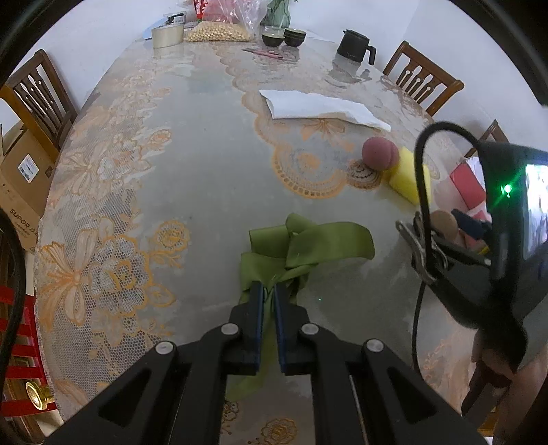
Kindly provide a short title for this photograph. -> Robotic Gripper Above a Patterned Table
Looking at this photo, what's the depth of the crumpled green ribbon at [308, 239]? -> The crumpled green ribbon at [308, 239] has a depth from the camera of 13.0cm.
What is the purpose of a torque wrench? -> A torque wrench is used to tighten a fastener to a specified torque.
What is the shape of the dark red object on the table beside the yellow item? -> Roughly round
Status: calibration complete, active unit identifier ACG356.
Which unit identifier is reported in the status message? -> The reported unit identifier is ACG356.
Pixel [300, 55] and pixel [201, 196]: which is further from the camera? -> Looking at pixel [300, 55] and pixel [201, 196], the one further back is pixel [300, 55].
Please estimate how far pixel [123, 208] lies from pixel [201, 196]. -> The 3D distance between pixel [123, 208] and pixel [201, 196] comes to 6.9cm.
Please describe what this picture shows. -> A robotic gripper with dark fingers is positioned over a strip of green cloth on a table with a patterned covering, with chairs and assorted items around it.
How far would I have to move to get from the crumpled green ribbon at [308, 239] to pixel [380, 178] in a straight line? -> The estimated distance from pixel [380, 178] to the crumpled green ribbon at [308, 239] is 14.4cm.
